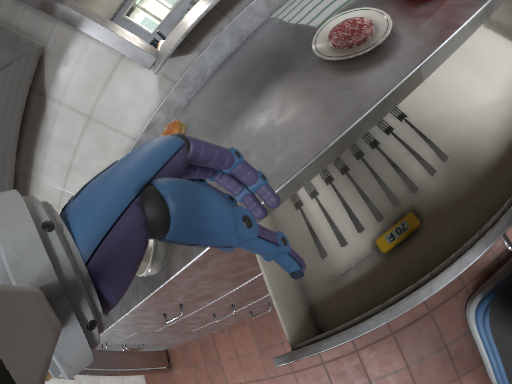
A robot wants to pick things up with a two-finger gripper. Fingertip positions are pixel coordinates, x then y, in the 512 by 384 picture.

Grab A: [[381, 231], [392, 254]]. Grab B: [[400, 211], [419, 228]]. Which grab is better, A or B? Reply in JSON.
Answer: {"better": "A", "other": "off_balance"}

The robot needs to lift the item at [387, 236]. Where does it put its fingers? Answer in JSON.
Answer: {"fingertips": [[378, 226], [399, 257]]}

